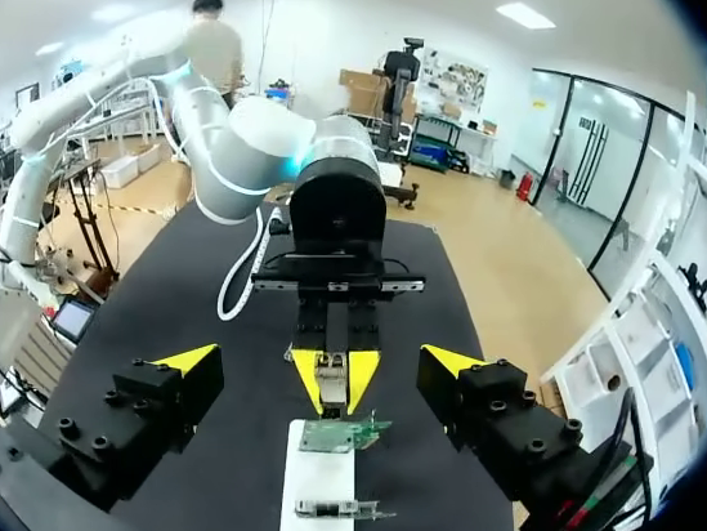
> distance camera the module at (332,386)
5.8 inches.
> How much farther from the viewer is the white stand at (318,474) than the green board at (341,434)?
1.8 inches.
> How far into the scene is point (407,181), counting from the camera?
118.5 inches.
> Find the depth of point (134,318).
13.2 inches.
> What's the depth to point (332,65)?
120.0 inches.
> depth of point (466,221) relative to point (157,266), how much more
82.3 inches.
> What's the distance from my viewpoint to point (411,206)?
98.7 inches.
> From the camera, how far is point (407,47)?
69.4 inches.
